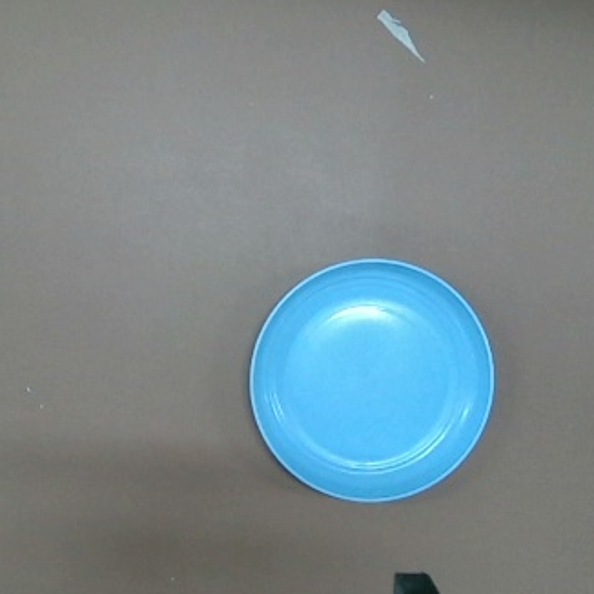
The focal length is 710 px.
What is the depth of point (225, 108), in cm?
58.8
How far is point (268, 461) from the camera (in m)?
0.60
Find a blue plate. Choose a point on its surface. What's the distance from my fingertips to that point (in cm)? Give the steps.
Where the fingertips would meet: pixel (187, 590), depth ~ 16.4 cm
Blue plate: pixel (374, 359), depth ~ 58.6 cm
Ahead = object depth - fingertip depth = 58.6 - 16.4 = 42.2 cm
Right of the fingertips ~ 12.9 cm
Down from the fingertips ~ -3.2 cm
Straight-line distance = sqrt(ahead**2 + right**2 + down**2) = sqrt(42.2**2 + 12.9**2 + (-3.2)**2) = 44.2 cm
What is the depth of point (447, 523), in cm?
59.8
